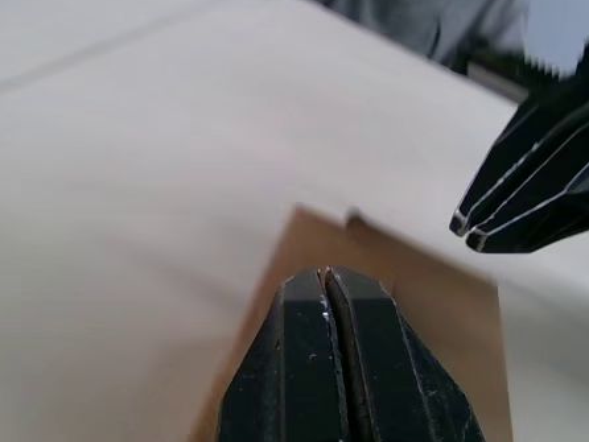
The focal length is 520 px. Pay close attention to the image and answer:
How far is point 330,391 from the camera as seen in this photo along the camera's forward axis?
60 mm

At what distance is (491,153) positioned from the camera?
0.382 feet

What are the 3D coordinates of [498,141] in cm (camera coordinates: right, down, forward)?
(4.6, -1.8, 11.9)

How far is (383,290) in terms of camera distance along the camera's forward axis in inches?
3.09

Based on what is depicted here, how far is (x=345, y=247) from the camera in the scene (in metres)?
0.140

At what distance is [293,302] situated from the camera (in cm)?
7.7

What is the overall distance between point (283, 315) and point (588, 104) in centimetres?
9.2

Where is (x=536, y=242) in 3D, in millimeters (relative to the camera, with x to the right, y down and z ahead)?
(51, 5, 112)

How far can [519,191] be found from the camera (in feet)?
0.356

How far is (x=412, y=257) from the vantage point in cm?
13.9

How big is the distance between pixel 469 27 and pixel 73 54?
0.800m

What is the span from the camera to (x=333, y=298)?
3.17 inches

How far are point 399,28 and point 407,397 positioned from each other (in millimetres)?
919

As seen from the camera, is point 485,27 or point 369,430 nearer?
point 369,430

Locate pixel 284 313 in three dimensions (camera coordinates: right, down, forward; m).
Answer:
(-0.001, 0.013, 0.074)

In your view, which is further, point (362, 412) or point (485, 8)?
point (485, 8)

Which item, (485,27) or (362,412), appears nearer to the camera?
(362,412)

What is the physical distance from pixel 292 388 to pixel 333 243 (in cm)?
8.4

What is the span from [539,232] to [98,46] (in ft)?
0.908

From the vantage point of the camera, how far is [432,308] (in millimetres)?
123
